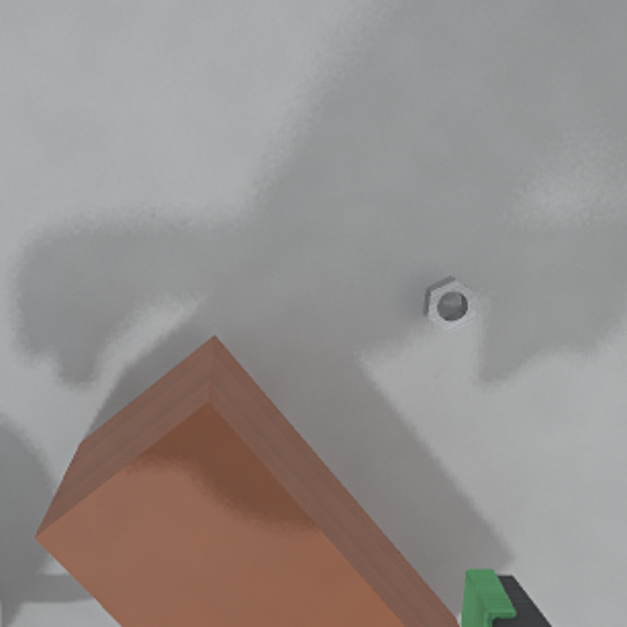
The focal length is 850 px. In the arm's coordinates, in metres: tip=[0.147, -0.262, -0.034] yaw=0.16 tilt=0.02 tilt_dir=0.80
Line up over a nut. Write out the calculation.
Nut: pixel (456, 317)
Spot straight below the gripper: (202, 554)
Error right in the image ≈ 0.070 m
Error up in the image ≈ 0.043 m
Image right, in the arm's axes = (cos(yaw), sin(yaw)) = (cos(0.16), sin(0.16)) = (0.987, 0.159)
Image up, in the arm's axes = (-sin(yaw), cos(yaw)) = (-0.159, 0.987)
Move = error right × image right + error up × image up = 0.070 × (0.987, 0.159) + 0.043 × (-0.159, 0.987) = (0.062, 0.054) m
Target = tip + move = (0.147, -0.262) + (0.062, 0.054) = (0.209, -0.208) m
Length of the move = √(0.062² + 0.054²) = 0.082 m
Lined up before the move (within 0.02 m)? 0.082 ≥ 0.02, so no
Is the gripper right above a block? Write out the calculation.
Block: pixel (268, 589)
Spot straight below the gripper: (202, 554)
Error right in the image ≈ 0.016 m
Error up in the image ≈ -0.010 m
Image right, in the arm's axes = (cos(yaw), sin(yaw)) = (cos(0.16), sin(0.16)) = (0.987, 0.159)
Image up, in the arm's axes = (-sin(yaw), cos(yaw)) = (-0.159, 0.987)
Move = error right × image right + error up × image up = 0.016 × (0.987, 0.159) + (-0.010) × (-0.159, 0.987) = (0.017, -0.007) m
Target = tip + move = (0.147, -0.262) + (0.017, -0.007) = (0.164, -0.269) m
Length of the move = √(0.017² + (-0.007)²) = 0.018 m
Lined up (within 0.02 m)? 0.018 < 0.02, so yes
